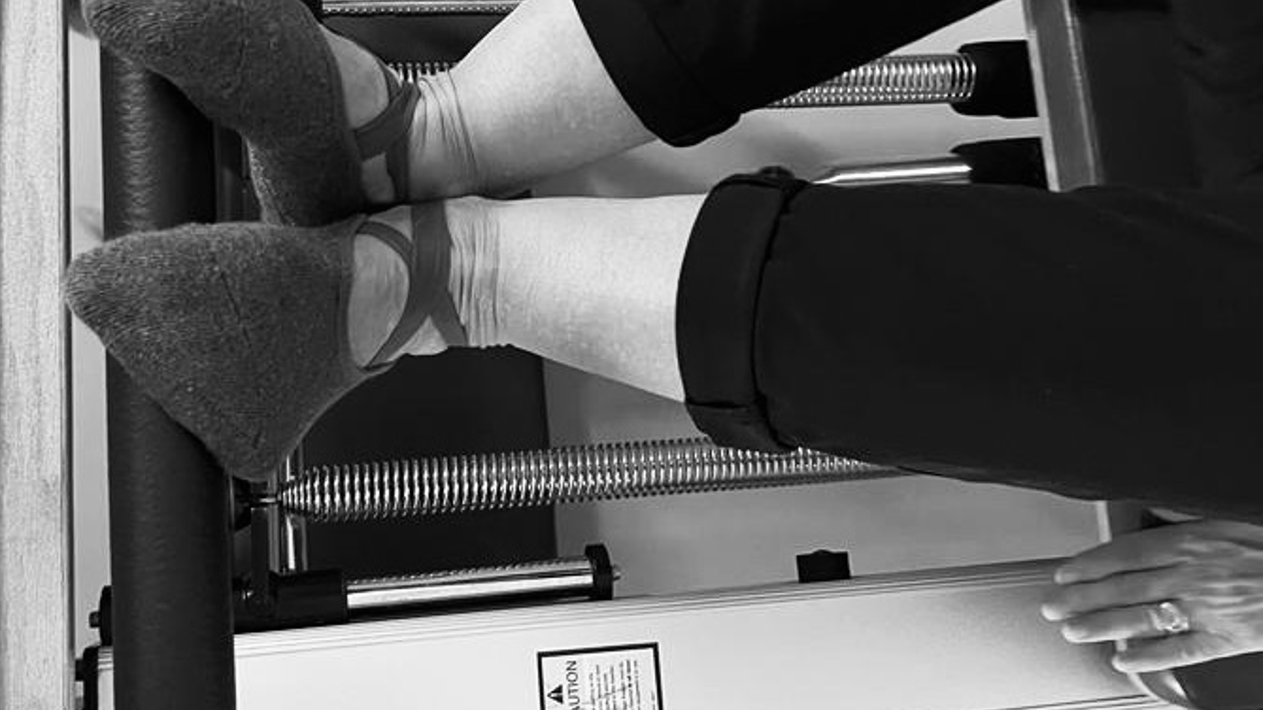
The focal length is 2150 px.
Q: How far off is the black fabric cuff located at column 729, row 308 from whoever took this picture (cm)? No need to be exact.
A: 105 cm
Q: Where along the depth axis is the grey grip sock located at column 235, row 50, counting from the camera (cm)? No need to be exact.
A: 102 cm
